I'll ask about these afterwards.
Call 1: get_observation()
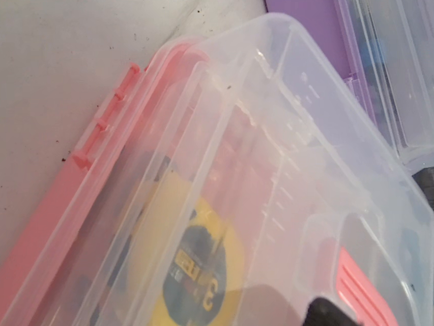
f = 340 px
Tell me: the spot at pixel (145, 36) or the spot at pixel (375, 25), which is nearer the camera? the spot at pixel (145, 36)
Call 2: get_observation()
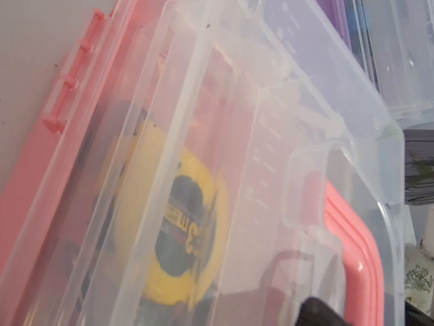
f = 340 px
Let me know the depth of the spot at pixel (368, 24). 0.333 m
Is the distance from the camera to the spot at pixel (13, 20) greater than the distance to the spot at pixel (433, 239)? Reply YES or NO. NO
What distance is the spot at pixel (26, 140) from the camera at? 0.163 m
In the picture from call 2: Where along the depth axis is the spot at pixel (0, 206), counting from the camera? 0.151 m
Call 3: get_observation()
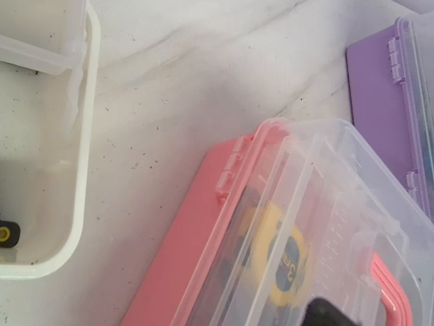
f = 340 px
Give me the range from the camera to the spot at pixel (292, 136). 0.263 m
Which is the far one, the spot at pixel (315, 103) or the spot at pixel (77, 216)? the spot at pixel (315, 103)
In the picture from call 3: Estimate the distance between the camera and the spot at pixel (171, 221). 0.301 m
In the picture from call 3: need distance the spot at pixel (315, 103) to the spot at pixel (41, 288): 0.368 m
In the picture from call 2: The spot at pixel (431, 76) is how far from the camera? 0.326 m
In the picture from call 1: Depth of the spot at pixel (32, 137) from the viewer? 0.171 m
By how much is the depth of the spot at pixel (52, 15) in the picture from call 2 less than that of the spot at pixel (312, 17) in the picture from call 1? 0.155 m
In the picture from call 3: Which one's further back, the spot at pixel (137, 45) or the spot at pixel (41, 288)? the spot at pixel (137, 45)
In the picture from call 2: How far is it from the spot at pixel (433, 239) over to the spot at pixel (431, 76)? 0.144 m
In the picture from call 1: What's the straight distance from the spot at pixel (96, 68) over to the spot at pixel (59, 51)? 0.026 m
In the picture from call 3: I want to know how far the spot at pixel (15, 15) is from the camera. 0.226 m
